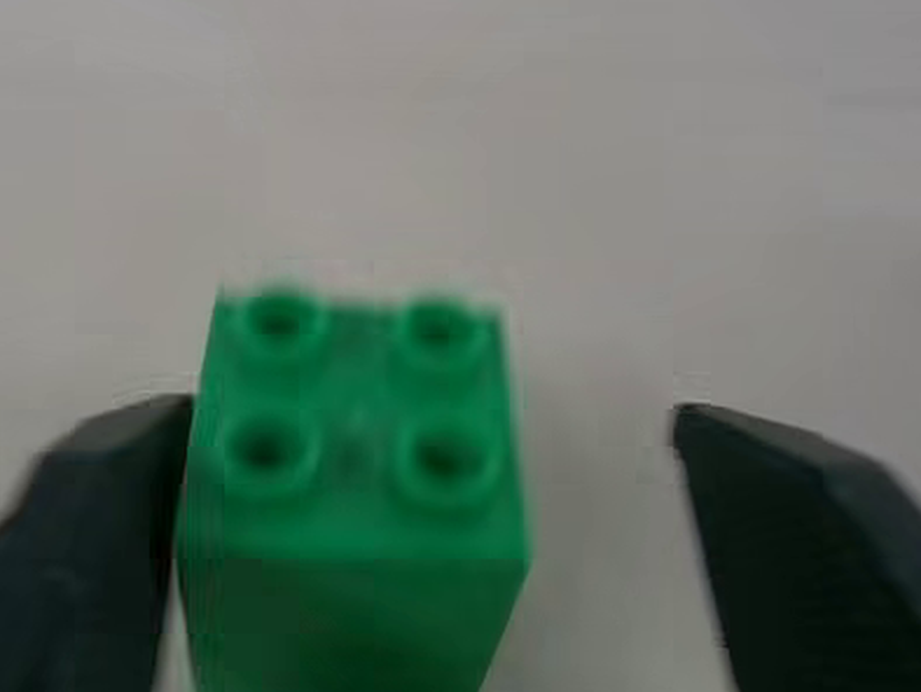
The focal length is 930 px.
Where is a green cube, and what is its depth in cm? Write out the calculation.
Pixel: (356, 501)
Edge pixels: (180, 496), (523, 519)
Apparent span = √((523 - 180)² + (519 - 496)²) = 344 px
Physical span ≈ 3.2 cm
Depth = focal length · physical span / apparent span = 930 · 3.2 / 344 = 8.7 cm
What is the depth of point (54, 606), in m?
0.064
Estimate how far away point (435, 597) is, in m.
0.088
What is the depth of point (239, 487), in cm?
8.6
